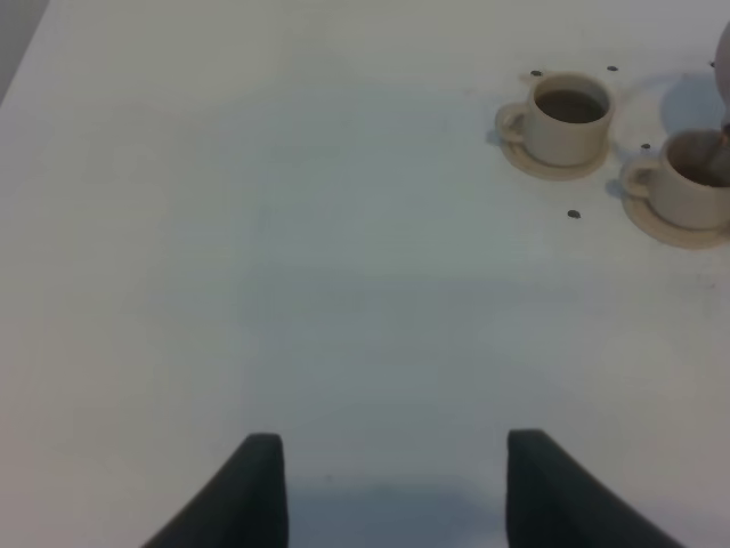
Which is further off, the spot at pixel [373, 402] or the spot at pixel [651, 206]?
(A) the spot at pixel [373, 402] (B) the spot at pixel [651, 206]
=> (B) the spot at pixel [651, 206]
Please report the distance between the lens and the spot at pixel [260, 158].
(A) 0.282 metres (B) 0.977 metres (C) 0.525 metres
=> (A) 0.282 metres
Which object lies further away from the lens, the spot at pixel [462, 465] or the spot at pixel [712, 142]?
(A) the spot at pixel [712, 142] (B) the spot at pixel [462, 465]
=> (A) the spot at pixel [712, 142]
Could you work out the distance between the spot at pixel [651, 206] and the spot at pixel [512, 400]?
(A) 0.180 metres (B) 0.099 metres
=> (B) 0.099 metres
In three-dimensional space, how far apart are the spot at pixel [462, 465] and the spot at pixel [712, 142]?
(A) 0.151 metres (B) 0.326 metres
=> (A) 0.151 metres
